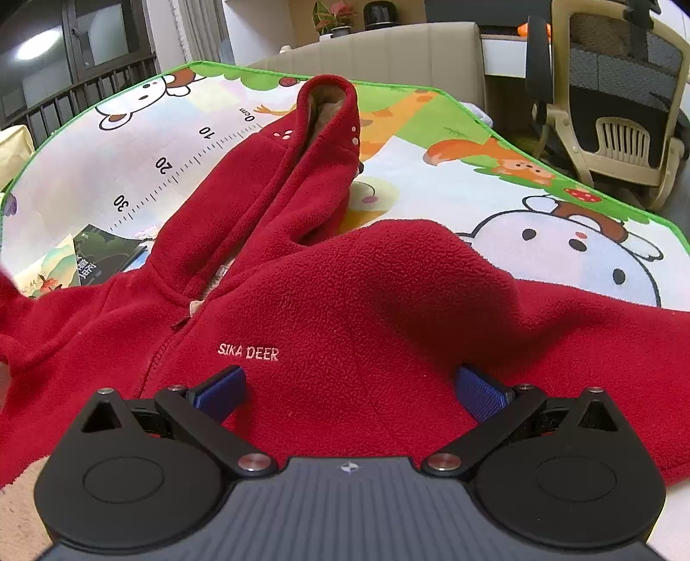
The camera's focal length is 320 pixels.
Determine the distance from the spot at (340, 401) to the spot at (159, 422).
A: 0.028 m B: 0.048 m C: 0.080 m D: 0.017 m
C
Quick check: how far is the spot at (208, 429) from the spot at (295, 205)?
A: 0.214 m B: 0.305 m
A
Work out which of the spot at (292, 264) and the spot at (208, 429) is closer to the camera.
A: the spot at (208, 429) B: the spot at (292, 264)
A
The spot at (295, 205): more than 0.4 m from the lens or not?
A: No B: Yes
A
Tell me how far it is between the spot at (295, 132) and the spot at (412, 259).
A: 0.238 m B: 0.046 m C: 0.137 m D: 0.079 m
A
